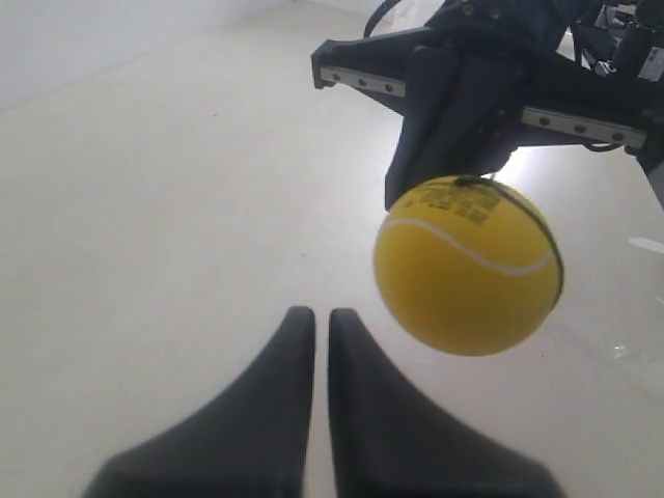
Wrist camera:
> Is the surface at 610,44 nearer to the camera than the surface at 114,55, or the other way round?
The surface at 114,55
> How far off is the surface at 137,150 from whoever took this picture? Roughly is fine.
~50 centimeters
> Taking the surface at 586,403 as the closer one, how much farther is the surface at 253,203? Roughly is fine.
~13 centimeters
